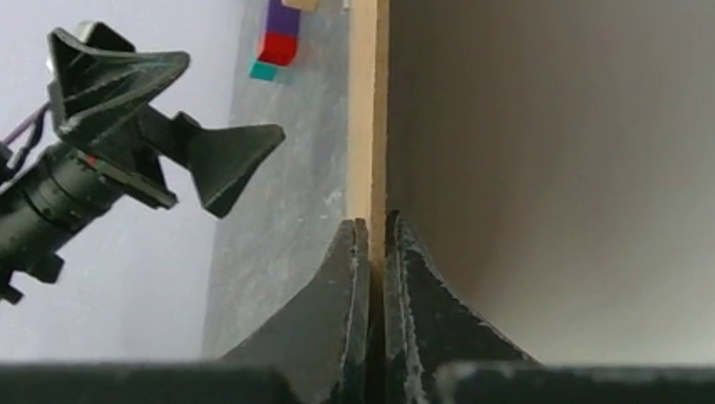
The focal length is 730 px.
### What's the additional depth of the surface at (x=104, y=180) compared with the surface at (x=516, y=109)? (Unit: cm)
14.3cm

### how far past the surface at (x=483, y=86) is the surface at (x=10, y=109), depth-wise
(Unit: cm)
61.9cm

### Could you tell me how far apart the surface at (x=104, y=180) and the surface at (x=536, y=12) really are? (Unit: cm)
28.6cm

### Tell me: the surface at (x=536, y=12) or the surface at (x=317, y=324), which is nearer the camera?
the surface at (x=317, y=324)

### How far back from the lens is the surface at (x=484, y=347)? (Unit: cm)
8.2cm

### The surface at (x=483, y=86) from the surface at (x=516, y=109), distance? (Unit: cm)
3.6cm

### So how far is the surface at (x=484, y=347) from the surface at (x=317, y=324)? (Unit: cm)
2.1cm

